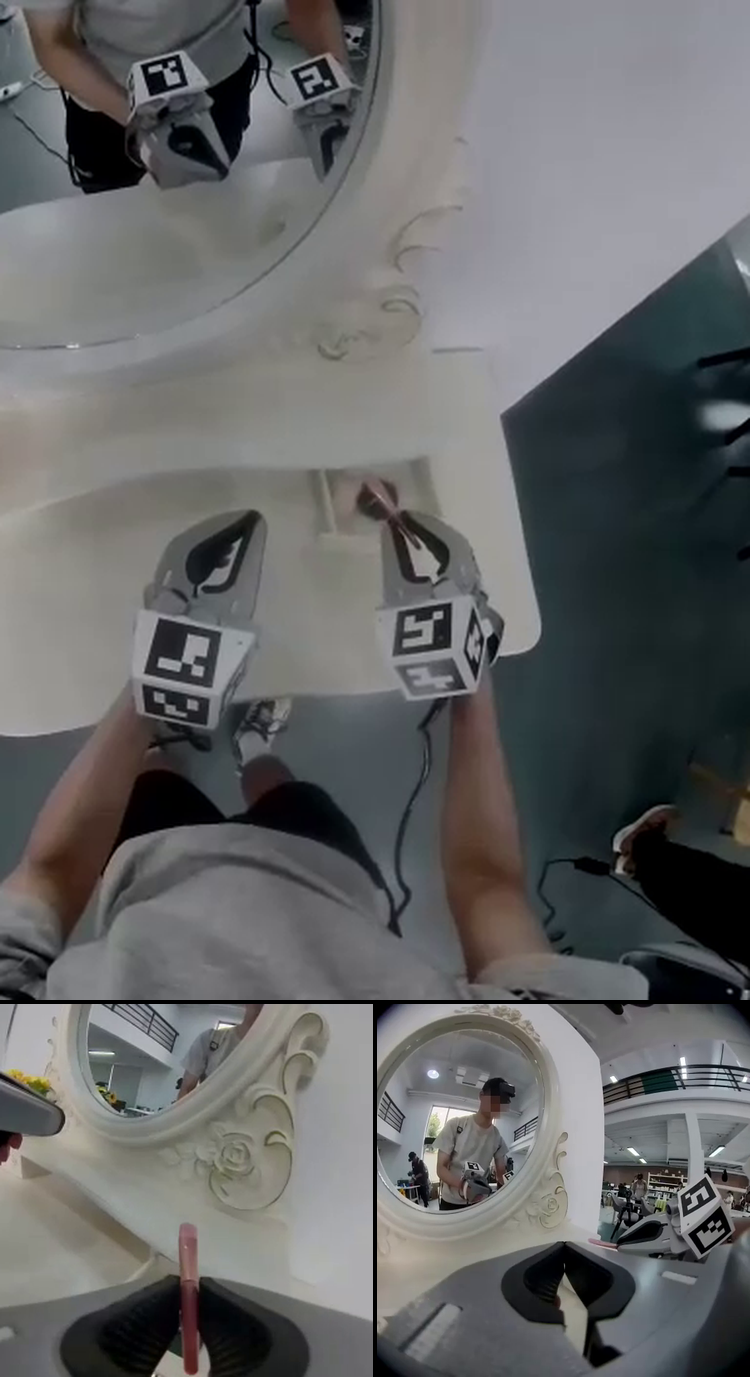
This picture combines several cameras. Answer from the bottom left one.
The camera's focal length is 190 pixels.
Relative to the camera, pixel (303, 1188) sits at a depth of 0.245 meters.
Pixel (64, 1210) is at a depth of 0.340 meters.
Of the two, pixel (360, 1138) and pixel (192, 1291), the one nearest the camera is pixel (192, 1291).
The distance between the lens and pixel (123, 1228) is 0.343 meters.
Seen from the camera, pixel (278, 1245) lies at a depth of 0.263 meters.
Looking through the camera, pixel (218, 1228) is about 0.267 meters away.
